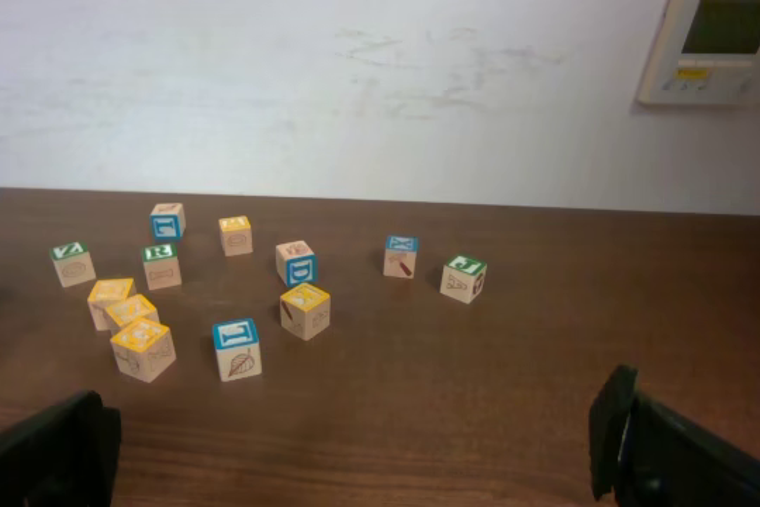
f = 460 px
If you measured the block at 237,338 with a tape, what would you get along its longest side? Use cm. Best guess, 4.1 cm.
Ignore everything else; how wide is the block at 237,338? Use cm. Approximately 2.9 cm.
